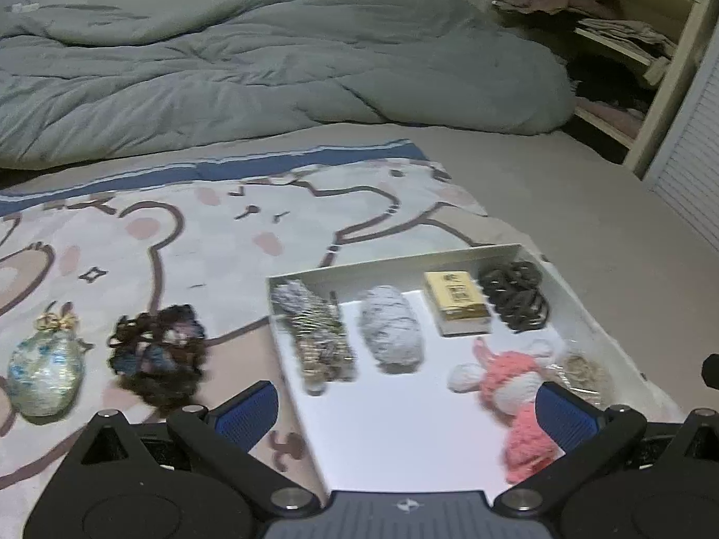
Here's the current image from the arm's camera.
Check whether the grey knitted roll measures more than 40 mm from side to side. Return a boolean.

True

Given the white tray and the grey duvet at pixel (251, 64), return the one closer to the camera.

The white tray.

What's the camera's distance to the bear-print blanket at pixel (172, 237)?

406 mm.

Which is farther out, the pink knitted doll or the dark scrunchie?

The pink knitted doll.

Longest visible extent of the grey knitted roll?

88 mm.

